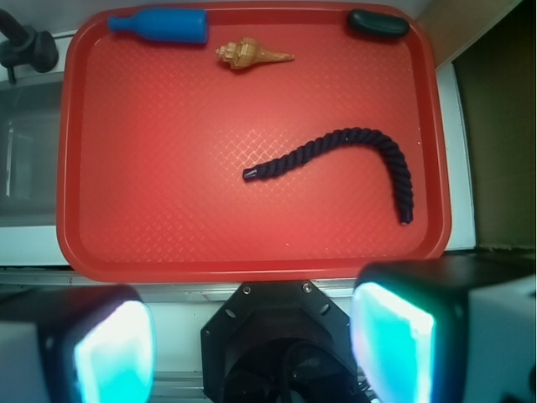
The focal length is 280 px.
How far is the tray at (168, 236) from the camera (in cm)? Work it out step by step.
True size ≈ 42.7 cm
Edge pixels: (60, 145), (443, 136)
Size in the image = √((443 − 60)² + (145 − 136)²) = 383 px
Distance = focal length × true size ÷ size in the image = 280 × 42.7 ÷ 383 = 31.2 cm
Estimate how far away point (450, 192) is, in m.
0.311
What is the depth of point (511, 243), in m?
0.265
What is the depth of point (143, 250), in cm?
29.8
